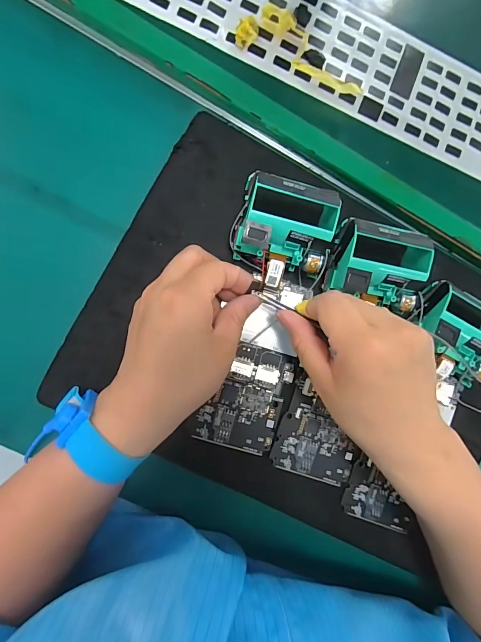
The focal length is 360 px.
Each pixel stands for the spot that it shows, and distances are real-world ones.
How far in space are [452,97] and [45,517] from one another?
0.431 meters

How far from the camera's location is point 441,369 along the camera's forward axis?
27.6 centimetres

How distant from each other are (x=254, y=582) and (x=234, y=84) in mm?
338

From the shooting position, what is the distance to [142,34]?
0.263 m

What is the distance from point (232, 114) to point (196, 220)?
8.7cm

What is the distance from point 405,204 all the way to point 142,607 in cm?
32.3

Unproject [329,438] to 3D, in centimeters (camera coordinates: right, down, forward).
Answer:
(6.9, 9.2, 27.9)

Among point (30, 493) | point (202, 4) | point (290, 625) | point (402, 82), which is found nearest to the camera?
point (290, 625)

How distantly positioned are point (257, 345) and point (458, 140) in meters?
0.244

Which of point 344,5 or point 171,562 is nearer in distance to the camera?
point 171,562

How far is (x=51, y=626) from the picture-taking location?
171 mm

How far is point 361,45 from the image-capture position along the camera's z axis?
291mm

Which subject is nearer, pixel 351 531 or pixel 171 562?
pixel 171 562

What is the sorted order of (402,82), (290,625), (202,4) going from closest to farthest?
(290,625)
(202,4)
(402,82)

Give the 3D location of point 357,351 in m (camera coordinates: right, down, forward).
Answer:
(0.065, 0.017, 0.200)

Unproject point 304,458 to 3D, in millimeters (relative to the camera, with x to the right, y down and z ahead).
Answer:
(49, 105, 273)

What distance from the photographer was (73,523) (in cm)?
22.3

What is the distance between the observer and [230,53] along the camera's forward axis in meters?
0.273

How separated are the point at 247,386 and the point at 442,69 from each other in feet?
1.017

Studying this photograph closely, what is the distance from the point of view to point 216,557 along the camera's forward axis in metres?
0.204

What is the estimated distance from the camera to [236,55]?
0.274 metres

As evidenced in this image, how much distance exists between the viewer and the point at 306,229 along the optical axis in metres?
0.244

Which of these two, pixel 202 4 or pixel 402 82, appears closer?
pixel 202 4
